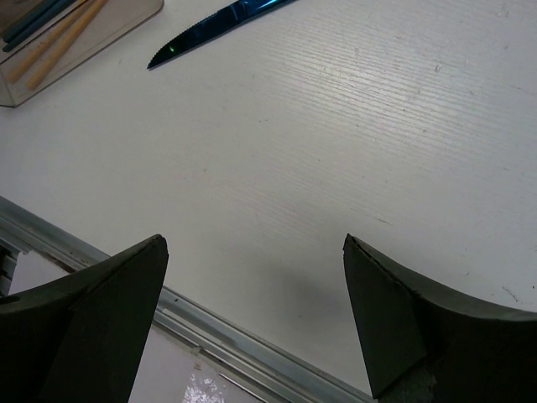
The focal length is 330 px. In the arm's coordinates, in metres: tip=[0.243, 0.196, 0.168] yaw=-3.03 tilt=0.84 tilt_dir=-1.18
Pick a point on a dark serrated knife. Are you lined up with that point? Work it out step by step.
Dark serrated knife: at (224, 25)
Spot straight below the gripper: (311, 210)
Gap right in the image: about -0.082 m
Gap up in the image: about 0.167 m
Image right, in the arm's axes = (cos(yaw), sin(yaw)) = (cos(-3.03), sin(-3.03)) = (-0.994, -0.111)
Image up, in the arm's axes = (-sin(yaw), cos(yaw)) = (0.111, -0.994)
Move = gap right * image right + gap up * image up = -0.082 * (-0.994, -0.111) + 0.167 * (0.111, -0.994) = (0.100, -0.157) m
Goal = tip + move = (0.243, 0.196) + (0.100, -0.157) = (0.343, 0.039) m
Distance to move = sqrt(0.100^2 + (-0.157)^2) = 0.186 m
Lined up (within 0.02 m)? 0.186 >= 0.02, so no
